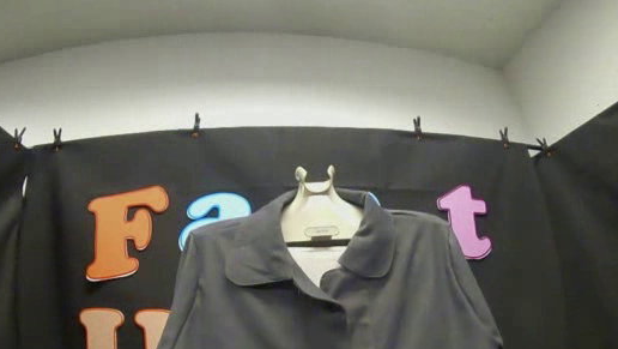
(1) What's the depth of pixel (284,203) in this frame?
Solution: Approximately 0.62 metres.
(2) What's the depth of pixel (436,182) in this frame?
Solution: Approximately 1.37 metres.
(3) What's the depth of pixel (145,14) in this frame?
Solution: Approximately 2.31 metres.
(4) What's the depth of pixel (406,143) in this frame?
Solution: Approximately 1.46 metres.
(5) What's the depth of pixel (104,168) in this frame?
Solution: Approximately 1.35 metres.
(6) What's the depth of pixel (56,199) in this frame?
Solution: Approximately 1.28 metres.
